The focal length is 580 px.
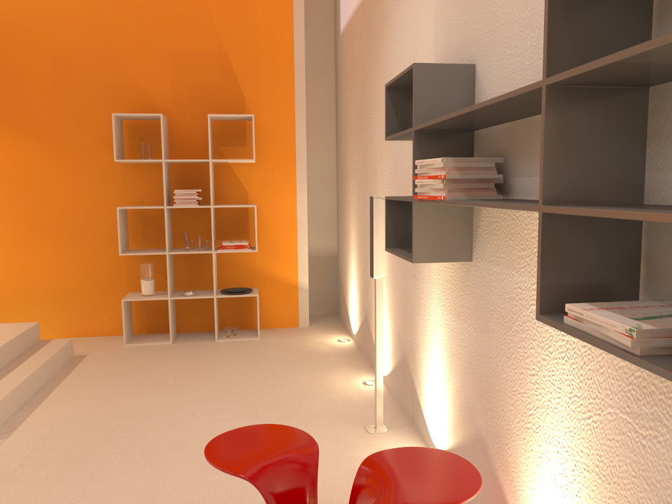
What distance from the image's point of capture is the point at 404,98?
9.03 feet

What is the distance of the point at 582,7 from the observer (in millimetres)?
1272

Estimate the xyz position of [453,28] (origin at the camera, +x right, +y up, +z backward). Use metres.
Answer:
(0.51, 0.98, -2.54)

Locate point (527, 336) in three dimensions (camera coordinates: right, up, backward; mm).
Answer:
(636, -281, -1927)

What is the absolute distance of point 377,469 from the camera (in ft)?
6.30

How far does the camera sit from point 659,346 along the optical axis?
3.31ft

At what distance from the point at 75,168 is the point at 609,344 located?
514 centimetres

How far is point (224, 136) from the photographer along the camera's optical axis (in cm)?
541

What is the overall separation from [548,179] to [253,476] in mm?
1303

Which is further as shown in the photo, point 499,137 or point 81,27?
point 81,27

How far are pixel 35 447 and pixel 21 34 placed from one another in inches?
146

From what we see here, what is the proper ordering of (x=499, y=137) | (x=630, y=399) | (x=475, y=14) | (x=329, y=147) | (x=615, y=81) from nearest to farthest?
(x=615, y=81), (x=630, y=399), (x=499, y=137), (x=475, y=14), (x=329, y=147)

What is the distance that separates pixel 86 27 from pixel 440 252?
4.31m

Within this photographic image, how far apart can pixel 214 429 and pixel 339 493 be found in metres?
1.00

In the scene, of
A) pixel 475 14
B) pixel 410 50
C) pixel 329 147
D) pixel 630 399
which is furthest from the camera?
pixel 329 147

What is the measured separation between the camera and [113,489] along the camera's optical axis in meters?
2.67

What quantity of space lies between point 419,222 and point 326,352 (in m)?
2.70

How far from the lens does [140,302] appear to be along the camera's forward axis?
5464mm

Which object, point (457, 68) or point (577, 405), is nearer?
point (577, 405)

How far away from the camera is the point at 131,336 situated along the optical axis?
535 centimetres

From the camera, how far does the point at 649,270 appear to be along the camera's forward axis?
133 centimetres

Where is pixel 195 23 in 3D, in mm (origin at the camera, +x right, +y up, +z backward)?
(-1275, 2071, -5271)

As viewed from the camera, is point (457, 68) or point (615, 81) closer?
point (615, 81)
